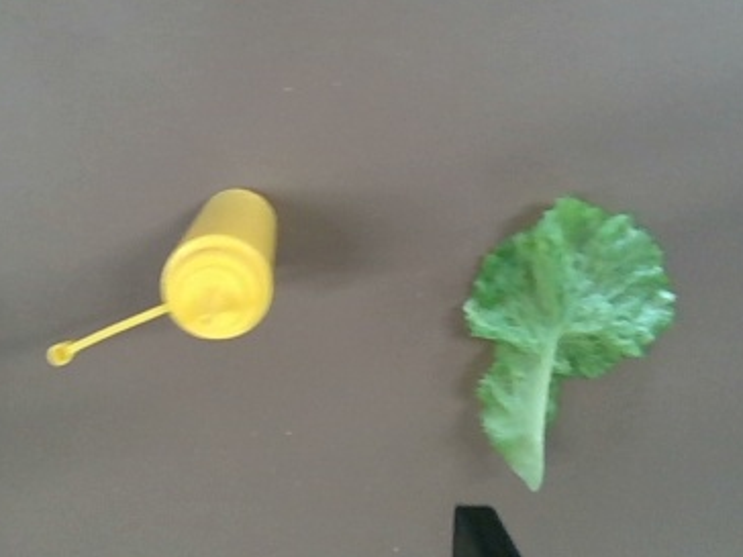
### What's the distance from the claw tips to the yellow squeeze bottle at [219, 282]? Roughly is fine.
Approx. 18cm.

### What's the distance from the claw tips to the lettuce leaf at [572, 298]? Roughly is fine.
Approx. 35cm.

